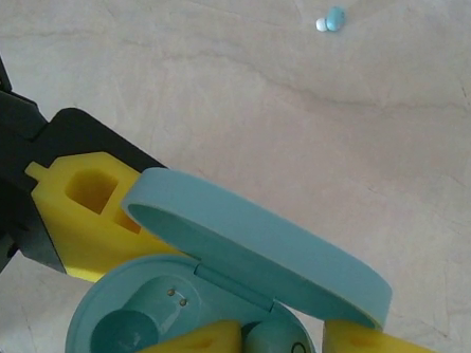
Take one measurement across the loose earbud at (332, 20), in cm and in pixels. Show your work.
True size ~ 2.6 cm
Opposite edges: (321, 31), (343, 11)
Apparent size = sqrt((343 - 321)**2 + (31 - 11)**2) = 30 px
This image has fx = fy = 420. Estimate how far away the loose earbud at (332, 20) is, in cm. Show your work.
Depth = focal length * true size / apparent size = 420 * 2.6 / 30 = 36.4 cm
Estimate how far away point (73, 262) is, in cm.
12.2
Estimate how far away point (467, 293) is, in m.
0.32
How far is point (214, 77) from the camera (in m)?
0.40
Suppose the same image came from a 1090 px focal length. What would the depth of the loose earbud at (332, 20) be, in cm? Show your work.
Depth = focal length * true size / apparent size = 1090 * 2.6 / 30 = 94.5 cm
